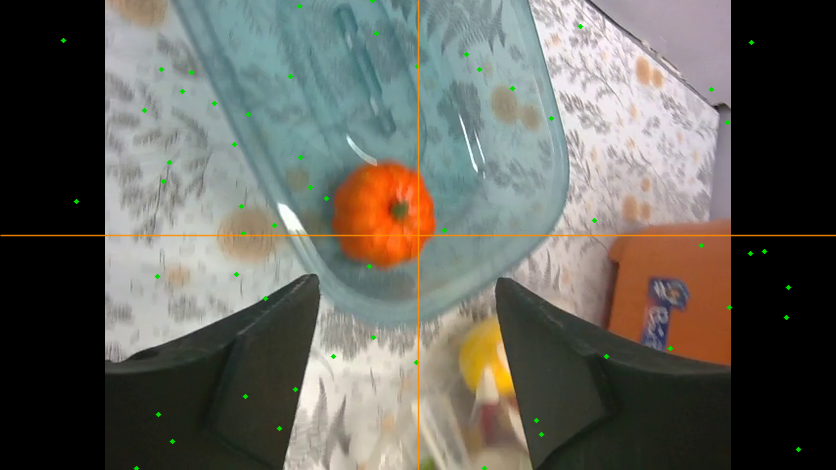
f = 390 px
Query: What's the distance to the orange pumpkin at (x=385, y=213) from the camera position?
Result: Approx. 10.7 inches
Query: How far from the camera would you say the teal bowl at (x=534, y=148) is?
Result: Approx. 16.9 inches
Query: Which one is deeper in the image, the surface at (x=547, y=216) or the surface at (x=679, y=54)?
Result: The surface at (x=679, y=54)
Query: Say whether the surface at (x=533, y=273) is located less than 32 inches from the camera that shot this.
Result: Yes
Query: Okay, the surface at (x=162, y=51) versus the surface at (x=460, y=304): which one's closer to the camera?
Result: The surface at (x=162, y=51)
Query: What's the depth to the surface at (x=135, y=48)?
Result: Approx. 9.4 inches
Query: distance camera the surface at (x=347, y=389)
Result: Approx. 12.4 inches
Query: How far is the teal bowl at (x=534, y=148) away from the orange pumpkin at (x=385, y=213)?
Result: Approx. 9.4 inches
